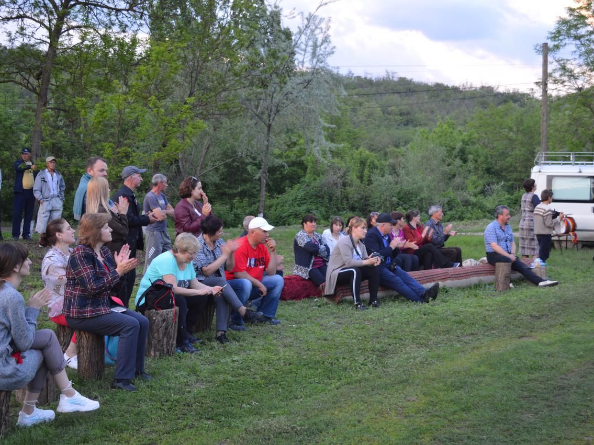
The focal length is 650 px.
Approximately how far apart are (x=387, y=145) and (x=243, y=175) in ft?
94.5

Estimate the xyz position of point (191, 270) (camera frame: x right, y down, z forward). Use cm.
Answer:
(-117, 53, 718)

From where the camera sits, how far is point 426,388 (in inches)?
222

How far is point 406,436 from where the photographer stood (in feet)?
15.2

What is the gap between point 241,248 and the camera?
8231mm

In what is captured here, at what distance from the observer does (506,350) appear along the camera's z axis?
22.5 feet

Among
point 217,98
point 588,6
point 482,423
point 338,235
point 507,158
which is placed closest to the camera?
point 482,423

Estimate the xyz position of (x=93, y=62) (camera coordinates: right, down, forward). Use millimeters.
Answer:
(-4670, -3683, 14764)

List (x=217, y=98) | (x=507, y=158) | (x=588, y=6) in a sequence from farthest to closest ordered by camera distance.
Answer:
(x=507, y=158) > (x=588, y=6) > (x=217, y=98)

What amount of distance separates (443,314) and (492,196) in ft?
86.3

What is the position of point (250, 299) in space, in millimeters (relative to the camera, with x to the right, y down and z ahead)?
(-604, 1014, 8444)

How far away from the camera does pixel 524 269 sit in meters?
11.4

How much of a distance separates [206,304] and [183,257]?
94 cm

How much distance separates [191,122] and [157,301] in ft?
30.6

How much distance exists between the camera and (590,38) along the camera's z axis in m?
30.6

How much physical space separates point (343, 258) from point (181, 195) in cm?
250

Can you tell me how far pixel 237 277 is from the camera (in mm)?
8097

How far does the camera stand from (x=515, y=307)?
30.6 ft

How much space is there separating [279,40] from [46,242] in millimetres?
16228

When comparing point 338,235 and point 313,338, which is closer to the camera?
point 313,338

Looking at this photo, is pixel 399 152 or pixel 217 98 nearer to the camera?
pixel 217 98

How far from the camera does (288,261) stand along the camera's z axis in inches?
558
